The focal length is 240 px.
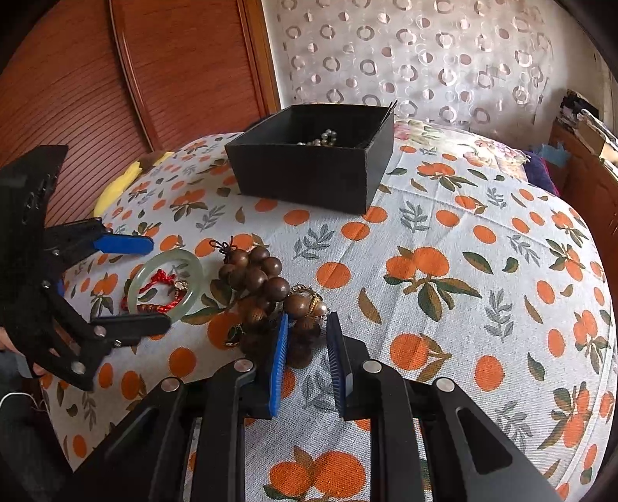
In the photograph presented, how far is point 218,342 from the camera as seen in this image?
12.9cm

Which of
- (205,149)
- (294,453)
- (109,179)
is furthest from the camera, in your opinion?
(109,179)

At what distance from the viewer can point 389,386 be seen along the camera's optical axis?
6.6cm

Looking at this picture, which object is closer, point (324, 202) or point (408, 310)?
point (408, 310)

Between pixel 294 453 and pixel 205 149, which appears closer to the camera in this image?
pixel 294 453

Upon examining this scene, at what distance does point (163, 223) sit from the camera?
0.226m

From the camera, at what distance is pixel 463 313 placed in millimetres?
119

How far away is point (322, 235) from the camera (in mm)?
177

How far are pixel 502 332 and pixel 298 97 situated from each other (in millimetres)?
2409

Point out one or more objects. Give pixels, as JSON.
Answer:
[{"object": "wooden panel", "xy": [152, 68]}, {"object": "brown wooden bead bracelet", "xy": [265, 287]}]

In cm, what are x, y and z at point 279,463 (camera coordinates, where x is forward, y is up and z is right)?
(8.0, -10.1, -1.4)

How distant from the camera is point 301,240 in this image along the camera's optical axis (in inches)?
6.97

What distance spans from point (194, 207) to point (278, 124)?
0.131 m

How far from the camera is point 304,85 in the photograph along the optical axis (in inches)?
72.36

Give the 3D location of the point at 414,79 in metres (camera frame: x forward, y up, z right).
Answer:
(1.396, 1.357, 0.828)

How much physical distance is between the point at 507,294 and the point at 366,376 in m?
0.123

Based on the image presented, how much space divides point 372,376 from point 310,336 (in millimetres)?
50

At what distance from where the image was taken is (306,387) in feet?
0.350
